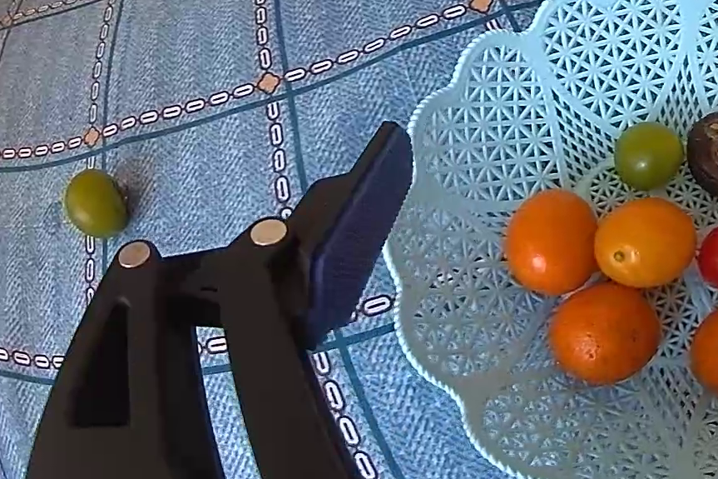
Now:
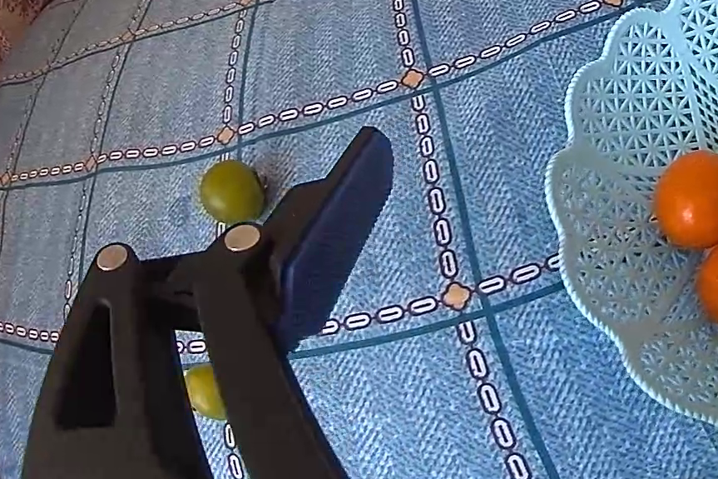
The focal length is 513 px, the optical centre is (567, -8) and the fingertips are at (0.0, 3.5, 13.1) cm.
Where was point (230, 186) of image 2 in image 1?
[93, 196]
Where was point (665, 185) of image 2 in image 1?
[518, 222]
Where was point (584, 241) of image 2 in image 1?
[424, 289]
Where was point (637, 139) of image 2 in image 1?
[490, 171]
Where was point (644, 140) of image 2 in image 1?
[498, 172]
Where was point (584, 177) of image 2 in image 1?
[427, 216]
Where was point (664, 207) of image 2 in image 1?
[514, 249]
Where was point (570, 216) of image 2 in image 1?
[409, 263]
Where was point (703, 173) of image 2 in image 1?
[558, 213]
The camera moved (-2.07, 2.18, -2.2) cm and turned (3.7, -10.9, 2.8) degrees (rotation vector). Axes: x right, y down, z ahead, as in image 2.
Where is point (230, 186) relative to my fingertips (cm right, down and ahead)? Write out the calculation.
Same point in image 1: (93, 196)
Lens distortion: too large to triangulate
Estimated depth ≈ 20.0 cm
Right of the camera ≈ -16.6 cm
Down from the camera ≈ 9.6 cm
From the fingertips = (right, down, depth) - fingertips = (-16.6, 9.6, 20.0) - (0.0, 3.5, 13.1) = (-16.6, 6.1, 6.9) cm
If I closed now, would that point be between the fingertips? no
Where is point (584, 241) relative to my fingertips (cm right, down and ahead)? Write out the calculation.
Same point in image 1: (424, 289)
Lens distortion: too large to triangulate
Estimated depth ≈ 16.4 cm
Right of the camera ≈ 0.6 cm
Down from the camera ≈ 8.7 cm
From the fingertips = (right, down, depth) - fingertips = (0.6, 8.7, 16.4) - (0.0, 3.5, 13.1) = (0.6, 5.2, 3.3) cm
If I closed now, would that point be between the fingertips? no
